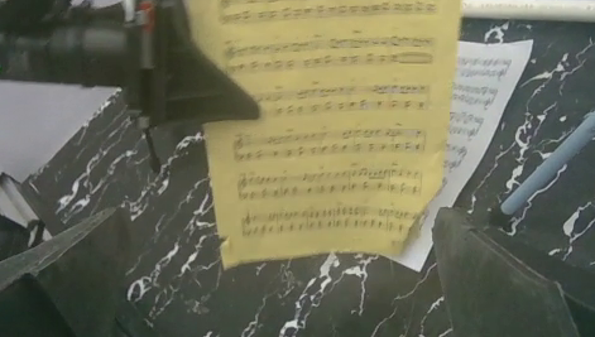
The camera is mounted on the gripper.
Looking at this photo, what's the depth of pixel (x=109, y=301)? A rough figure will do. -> 0.13 meters.
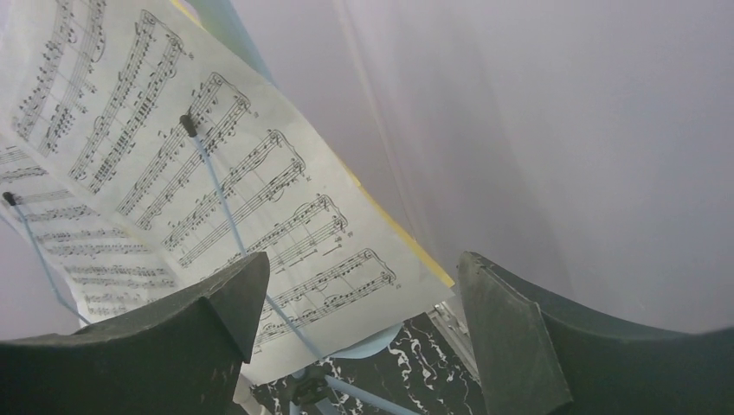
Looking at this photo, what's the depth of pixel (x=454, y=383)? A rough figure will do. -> 0.71 meters.
